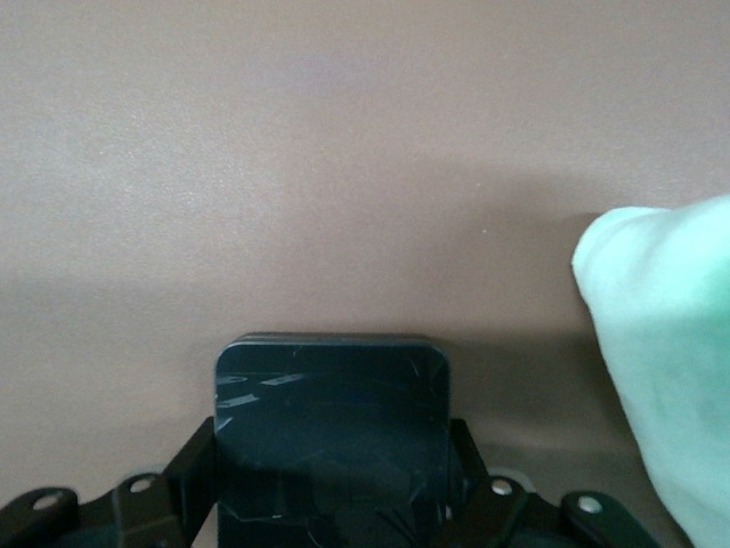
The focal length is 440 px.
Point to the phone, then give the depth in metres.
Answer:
(331, 440), 0.133 metres

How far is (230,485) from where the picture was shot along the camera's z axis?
0.132 metres

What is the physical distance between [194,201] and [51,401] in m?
0.085

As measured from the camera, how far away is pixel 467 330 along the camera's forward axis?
154mm

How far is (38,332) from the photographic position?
0.494 ft

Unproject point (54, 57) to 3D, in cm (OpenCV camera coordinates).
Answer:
(-10.7, -7.4, 14.9)

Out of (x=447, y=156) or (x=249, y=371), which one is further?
(x=447, y=156)

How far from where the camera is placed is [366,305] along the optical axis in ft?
0.503

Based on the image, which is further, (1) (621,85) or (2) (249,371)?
(1) (621,85)

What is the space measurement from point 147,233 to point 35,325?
5.0cm

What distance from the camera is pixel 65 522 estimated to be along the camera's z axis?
3.95 inches

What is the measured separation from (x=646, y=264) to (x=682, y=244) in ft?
0.037

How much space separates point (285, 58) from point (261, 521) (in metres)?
0.151

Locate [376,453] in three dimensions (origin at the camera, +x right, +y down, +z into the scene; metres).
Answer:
(0.003, 0.054, 0.134)

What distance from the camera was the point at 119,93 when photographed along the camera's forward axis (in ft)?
0.492

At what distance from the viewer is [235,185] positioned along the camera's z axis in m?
0.152

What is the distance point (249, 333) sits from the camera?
15.0cm
